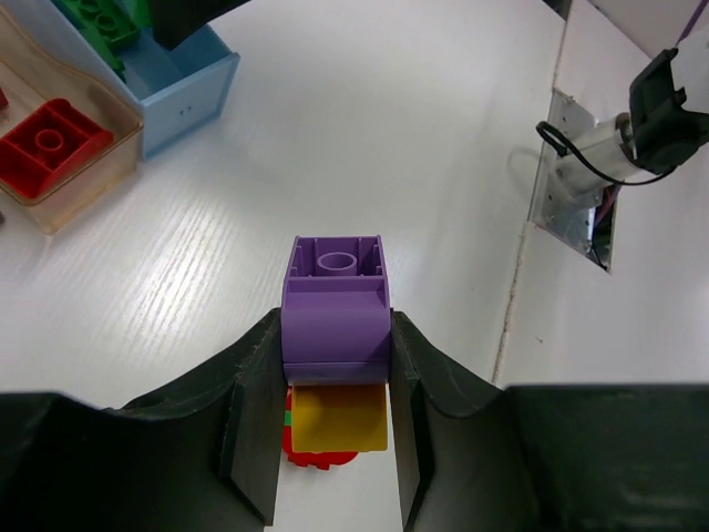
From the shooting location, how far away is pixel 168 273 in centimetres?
30.2

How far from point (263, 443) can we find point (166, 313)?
0.732 feet

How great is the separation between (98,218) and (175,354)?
105 millimetres

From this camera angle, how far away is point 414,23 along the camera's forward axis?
1.534 ft

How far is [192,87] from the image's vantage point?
0.892 ft

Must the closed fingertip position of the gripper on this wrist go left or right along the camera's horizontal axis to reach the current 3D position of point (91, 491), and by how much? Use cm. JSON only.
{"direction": "left", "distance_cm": 2.0}

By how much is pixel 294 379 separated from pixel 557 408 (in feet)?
0.351

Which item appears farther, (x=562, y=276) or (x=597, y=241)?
(x=597, y=241)

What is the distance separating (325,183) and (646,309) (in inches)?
16.65

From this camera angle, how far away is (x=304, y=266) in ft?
0.513

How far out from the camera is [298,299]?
0.428ft

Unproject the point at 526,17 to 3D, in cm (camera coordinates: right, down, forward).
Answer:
(22.0, -32.6, 56.3)

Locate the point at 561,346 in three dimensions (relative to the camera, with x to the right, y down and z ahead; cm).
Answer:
(20.8, 8.2, 44.4)

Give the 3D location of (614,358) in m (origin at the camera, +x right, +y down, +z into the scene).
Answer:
(0.282, 0.102, 0.475)

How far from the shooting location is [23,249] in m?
0.268

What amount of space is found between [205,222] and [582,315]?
0.394 m

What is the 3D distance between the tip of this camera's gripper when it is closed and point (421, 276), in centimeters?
25.3

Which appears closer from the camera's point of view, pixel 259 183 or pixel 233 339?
pixel 233 339

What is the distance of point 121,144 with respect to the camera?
25.4 cm

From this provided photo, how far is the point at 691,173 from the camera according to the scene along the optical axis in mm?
650

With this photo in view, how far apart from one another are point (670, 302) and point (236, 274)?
1.763 ft

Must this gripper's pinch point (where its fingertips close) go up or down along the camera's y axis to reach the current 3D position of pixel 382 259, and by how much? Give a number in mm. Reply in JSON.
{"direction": "up", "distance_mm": 21}

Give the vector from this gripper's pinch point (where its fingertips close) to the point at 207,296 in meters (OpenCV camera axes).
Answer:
(-0.101, 0.003, 0.160)

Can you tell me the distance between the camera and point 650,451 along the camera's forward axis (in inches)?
1.21

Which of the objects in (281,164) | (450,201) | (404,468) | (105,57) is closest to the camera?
(404,468)

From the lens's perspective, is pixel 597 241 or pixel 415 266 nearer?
pixel 415 266

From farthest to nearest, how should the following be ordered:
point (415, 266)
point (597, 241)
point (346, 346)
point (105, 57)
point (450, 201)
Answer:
1. point (597, 241)
2. point (450, 201)
3. point (415, 266)
4. point (105, 57)
5. point (346, 346)
